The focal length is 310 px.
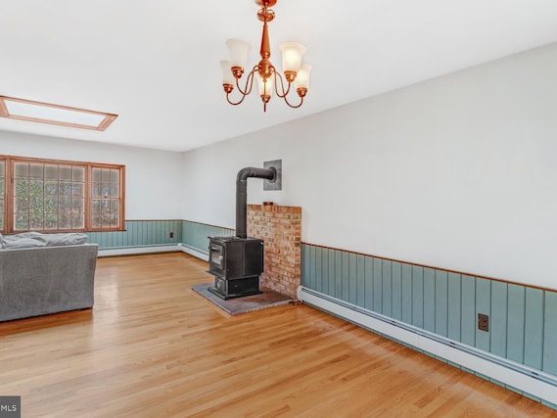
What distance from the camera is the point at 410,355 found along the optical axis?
2.81m

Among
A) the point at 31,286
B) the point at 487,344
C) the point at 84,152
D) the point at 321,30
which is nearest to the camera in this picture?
the point at 321,30

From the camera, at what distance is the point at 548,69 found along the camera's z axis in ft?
7.31

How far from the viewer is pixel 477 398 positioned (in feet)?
7.30

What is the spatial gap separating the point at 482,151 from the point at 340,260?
178cm

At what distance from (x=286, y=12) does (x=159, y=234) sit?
6.33 m

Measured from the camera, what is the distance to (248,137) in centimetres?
526

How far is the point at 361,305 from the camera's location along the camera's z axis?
342 cm

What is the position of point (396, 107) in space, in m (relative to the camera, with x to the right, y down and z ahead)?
(1.16, -1.00, 3.12)

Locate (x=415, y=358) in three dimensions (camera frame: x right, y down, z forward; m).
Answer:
(1.18, 1.29, 2.76)

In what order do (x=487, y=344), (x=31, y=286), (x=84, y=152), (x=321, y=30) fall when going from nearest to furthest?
(x=321, y=30)
(x=487, y=344)
(x=31, y=286)
(x=84, y=152)

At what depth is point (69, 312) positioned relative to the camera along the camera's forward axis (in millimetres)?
3512

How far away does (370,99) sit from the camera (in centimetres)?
336

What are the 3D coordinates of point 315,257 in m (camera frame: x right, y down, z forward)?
(0.46, 0.62, 3.98)

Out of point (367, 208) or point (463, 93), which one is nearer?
point (463, 93)

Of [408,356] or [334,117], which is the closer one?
[408,356]

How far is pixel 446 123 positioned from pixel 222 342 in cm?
278

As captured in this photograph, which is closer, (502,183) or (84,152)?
(502,183)

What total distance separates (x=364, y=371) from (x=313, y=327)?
0.88m

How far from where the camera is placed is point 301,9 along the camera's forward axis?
185cm

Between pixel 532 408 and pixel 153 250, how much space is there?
22.3 feet

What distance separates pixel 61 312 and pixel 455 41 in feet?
14.9

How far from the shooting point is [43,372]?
2298mm
